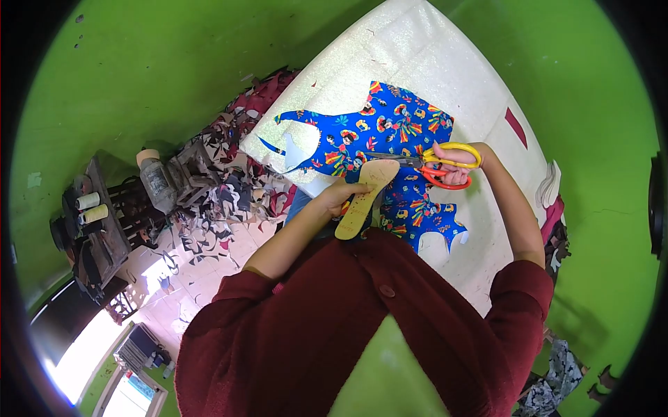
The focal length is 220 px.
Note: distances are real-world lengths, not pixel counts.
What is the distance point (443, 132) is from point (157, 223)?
1.333 m

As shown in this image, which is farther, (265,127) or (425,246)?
(425,246)

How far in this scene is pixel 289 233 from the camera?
354mm

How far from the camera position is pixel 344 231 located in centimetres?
34.2

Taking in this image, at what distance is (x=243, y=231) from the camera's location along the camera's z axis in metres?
1.171

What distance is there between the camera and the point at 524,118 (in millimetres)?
426

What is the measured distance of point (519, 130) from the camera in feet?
1.422

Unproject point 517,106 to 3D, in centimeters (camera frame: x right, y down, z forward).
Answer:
(52.8, -29.5, 41.7)

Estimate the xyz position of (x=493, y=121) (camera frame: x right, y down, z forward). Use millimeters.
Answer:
(410, -225, 428)

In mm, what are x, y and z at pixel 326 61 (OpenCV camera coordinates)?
(-25, -293, 362)

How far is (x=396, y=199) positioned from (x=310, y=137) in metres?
0.214

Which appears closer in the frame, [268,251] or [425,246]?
[268,251]

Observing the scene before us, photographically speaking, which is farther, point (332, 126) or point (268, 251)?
point (332, 126)

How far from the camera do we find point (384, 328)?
172mm

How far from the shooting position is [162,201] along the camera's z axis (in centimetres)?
61.2

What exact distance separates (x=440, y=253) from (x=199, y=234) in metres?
1.324

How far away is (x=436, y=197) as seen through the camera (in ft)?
1.533

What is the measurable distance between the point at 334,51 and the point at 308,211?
330mm

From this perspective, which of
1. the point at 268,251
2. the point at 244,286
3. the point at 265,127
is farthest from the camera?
the point at 265,127

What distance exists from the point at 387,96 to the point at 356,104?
67 millimetres

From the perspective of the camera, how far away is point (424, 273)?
278mm

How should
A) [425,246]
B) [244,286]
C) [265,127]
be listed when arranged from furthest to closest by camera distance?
[425,246] → [265,127] → [244,286]

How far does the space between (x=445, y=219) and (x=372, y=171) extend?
0.230 m
